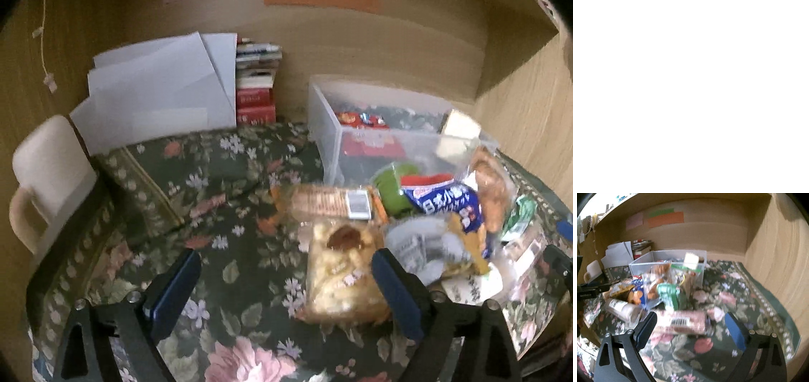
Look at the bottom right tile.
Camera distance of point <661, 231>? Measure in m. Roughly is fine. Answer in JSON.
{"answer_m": 0.38}

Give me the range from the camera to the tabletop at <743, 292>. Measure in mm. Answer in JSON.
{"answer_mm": 230}

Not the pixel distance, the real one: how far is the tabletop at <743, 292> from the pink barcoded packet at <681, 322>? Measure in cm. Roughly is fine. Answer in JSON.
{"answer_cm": 20}

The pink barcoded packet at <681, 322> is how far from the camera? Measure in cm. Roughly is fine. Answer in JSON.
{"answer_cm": 13}

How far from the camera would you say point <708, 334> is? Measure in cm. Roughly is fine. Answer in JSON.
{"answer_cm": 13}

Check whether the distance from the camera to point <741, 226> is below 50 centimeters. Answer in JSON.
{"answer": true}

